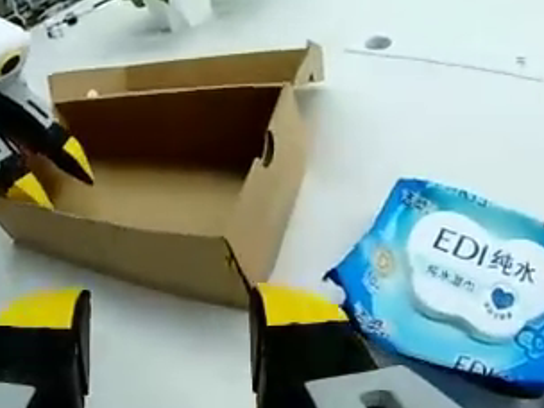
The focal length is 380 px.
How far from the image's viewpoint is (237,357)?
24.1 centimetres

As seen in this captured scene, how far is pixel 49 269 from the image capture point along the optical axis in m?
0.32

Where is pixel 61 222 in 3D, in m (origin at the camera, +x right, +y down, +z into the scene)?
(-0.159, 0.020, 0.259)

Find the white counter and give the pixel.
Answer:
(525, 106)

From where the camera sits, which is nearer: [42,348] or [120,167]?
[42,348]

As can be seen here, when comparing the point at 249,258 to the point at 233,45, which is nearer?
the point at 249,258

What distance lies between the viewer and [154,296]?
28.7 centimetres

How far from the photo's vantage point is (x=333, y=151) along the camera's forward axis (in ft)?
1.20

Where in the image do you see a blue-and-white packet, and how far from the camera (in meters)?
(475, 285), 0.199 meters

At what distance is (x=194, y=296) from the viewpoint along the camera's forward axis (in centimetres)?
27.6

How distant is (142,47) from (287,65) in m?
0.45

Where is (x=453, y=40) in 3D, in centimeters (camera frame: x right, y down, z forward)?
(27.5, -21.0, 46.3)

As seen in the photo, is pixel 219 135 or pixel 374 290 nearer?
pixel 374 290

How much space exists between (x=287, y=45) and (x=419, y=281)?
1.495ft

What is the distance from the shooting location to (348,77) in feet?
1.48

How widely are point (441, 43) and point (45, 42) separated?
1.25m

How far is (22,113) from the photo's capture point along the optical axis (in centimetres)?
27.7

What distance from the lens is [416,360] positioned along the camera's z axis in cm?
19.0

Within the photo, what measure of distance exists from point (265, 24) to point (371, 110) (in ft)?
1.17
